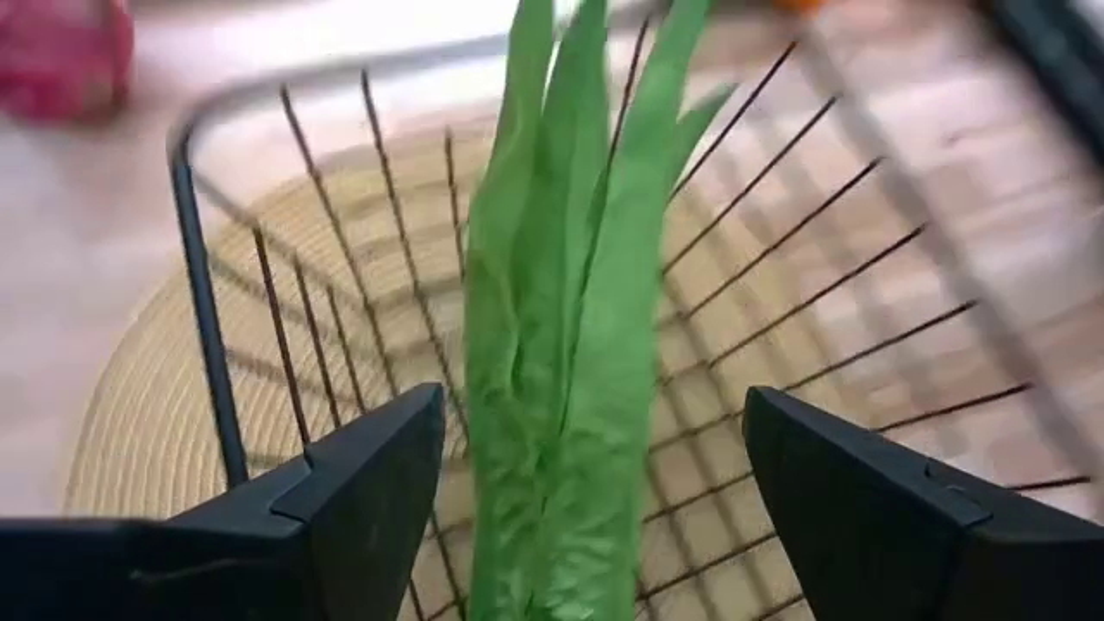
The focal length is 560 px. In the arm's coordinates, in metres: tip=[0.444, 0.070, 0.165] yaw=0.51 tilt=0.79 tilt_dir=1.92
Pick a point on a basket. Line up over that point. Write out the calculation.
Basket: pixel (868, 364)
Going straight down, the gripper lands at: (520, 506)
Error right in the image ≈ 0.203 m
Error up in the image ≈ 0.080 m
Image right, in the arm's axes = (cos(yaw), sin(yaw)) = (cos(0.51), sin(0.51)) = (0.873, 0.488)
Image up, in the arm's axes = (-sin(yaw), cos(yaw)) = (-0.488, 0.873)
Move = error right × image right + error up × image up = 0.203 × (0.873, 0.488) + 0.080 × (-0.488, 0.873) = (0.138, 0.169) m
New position = tip + move = (0.444, 0.070) + (0.138, 0.169) = (0.582, 0.239) m
Length of the move = √(0.138² + 0.169²) = 0.218 m
Lined up before the move (within 0.02 m)? 0.218 ≥ 0.02, so no
